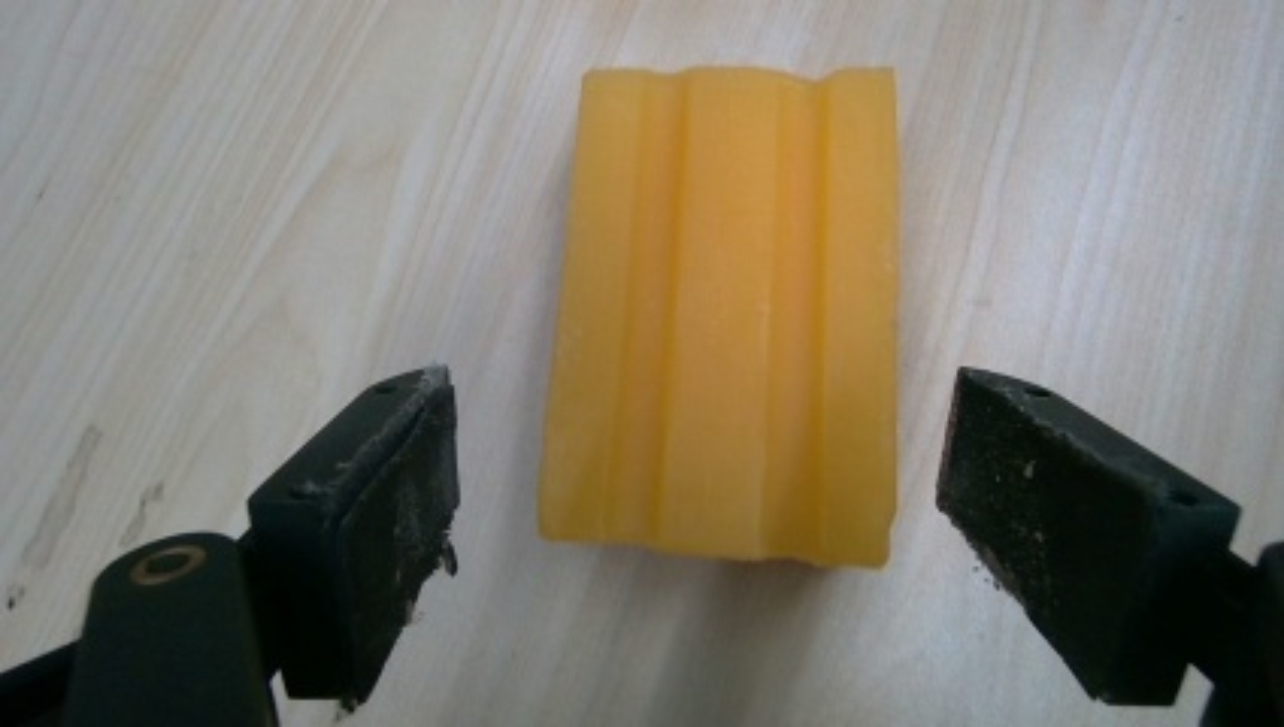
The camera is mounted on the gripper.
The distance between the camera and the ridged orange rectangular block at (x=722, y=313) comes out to 13.2 cm.
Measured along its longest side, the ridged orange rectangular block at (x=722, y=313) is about 10.1 cm.
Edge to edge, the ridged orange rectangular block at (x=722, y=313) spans 6.8 cm.
